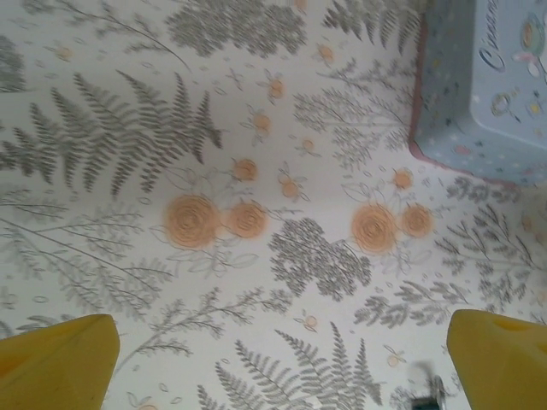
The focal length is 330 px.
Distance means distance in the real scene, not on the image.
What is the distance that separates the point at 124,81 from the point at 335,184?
185 millimetres

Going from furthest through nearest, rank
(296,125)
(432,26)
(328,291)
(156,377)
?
(432,26) → (296,125) → (328,291) → (156,377)

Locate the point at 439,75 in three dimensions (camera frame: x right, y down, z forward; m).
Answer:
(0.137, -0.109, 0.278)

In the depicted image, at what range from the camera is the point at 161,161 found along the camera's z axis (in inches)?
9.80

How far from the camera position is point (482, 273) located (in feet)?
0.957

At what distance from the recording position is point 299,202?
26.7cm

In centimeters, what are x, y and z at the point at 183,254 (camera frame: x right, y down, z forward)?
(-6.7, 3.5, 23.9)

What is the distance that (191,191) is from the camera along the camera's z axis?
0.818 ft

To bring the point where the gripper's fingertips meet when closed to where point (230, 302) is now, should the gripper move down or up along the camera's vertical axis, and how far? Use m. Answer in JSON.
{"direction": "down", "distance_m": 0.036}

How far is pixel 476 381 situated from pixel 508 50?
26.1 cm

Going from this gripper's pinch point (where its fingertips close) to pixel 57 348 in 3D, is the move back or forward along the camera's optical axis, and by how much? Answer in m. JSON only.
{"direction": "back", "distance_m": 0.022}

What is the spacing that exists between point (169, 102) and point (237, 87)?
5.6 centimetres

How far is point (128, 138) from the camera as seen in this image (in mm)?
247

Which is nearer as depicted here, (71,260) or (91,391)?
(91,391)

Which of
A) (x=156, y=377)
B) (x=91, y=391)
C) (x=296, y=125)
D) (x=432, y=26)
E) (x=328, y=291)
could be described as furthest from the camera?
(x=432, y=26)

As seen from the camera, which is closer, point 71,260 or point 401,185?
point 71,260

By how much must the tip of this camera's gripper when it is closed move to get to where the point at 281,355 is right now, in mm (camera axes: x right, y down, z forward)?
(2, 74, 146)

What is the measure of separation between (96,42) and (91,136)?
78 mm

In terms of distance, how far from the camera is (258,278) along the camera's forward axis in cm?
24.8

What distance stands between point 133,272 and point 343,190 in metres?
0.172

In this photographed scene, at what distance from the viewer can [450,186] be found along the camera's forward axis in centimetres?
30.3

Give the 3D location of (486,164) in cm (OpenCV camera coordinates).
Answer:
(17.9, -3.5, 28.1)

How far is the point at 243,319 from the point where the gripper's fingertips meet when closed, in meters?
0.155

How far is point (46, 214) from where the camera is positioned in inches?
8.83

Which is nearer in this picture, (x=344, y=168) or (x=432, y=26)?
(x=344, y=168)

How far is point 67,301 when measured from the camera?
217 mm

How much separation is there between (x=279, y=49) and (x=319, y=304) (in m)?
0.219
